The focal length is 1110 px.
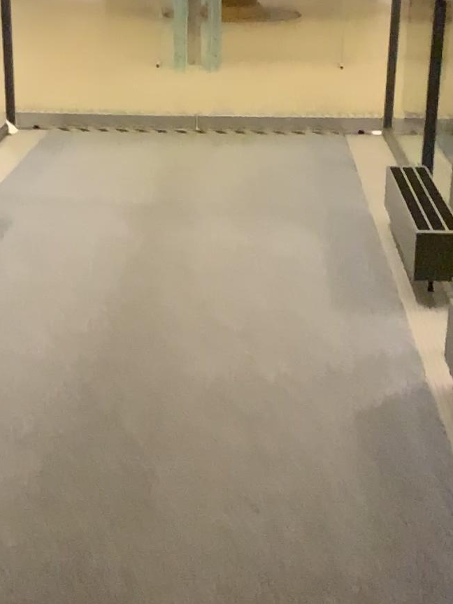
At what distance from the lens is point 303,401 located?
3.71m

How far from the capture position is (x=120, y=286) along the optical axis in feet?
15.4

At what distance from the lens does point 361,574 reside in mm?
2774

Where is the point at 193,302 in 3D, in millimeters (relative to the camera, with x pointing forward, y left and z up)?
(4537, 135, 0)

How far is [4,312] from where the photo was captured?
4387mm

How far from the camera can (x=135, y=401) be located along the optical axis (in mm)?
3679

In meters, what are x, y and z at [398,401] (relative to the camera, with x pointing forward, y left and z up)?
(3.73, -0.57, -0.33)

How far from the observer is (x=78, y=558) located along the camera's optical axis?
9.21 ft

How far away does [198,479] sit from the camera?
320cm

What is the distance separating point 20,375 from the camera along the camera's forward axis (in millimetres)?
3848

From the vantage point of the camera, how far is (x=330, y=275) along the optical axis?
4.86 metres
